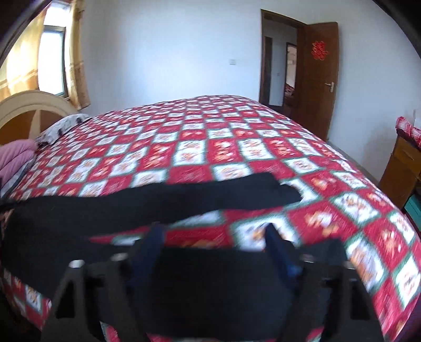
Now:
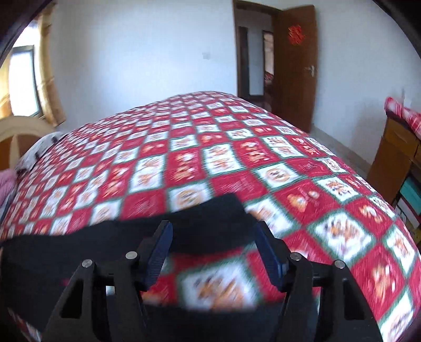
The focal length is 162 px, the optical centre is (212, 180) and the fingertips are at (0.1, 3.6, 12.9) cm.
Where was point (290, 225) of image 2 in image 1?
[315, 197]
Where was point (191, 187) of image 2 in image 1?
[232, 166]
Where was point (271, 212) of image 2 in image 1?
[300, 188]
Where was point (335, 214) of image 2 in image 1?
[349, 193]
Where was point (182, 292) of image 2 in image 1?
[237, 236]
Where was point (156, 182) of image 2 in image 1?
[199, 160]
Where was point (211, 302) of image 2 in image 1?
[263, 243]
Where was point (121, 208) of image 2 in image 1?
[166, 176]
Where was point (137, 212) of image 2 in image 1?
[185, 179]
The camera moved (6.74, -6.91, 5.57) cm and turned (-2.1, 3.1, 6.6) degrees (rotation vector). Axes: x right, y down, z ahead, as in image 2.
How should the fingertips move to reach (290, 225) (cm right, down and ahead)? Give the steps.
Match in image 1: (315, 197)
Lens distortion: too large to triangulate
Depth by eye ≈ 21.7 cm
Right of the camera ≈ 11.8 cm
Down from the camera ≈ 6.7 cm
Offset = (right, down, depth) - fingertips = (11.8, 6.7, 21.7) - (0.1, 3.6, 12.9) = (11.7, 3.1, 8.8) cm
Between the fingers? no
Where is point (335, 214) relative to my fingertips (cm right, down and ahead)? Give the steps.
Match in image 1: (349, 193)
Lens distortion: too large to triangulate
Depth by eye ≈ 20.3 cm
Right of the camera ≈ 20.1 cm
Down from the camera ≈ 5.5 cm
Offset = (right, down, depth) - fingertips = (20.1, 5.5, 20.3) - (0.1, 3.6, 12.9) = (20.0, 1.9, 7.4) cm
Between the fingers? no
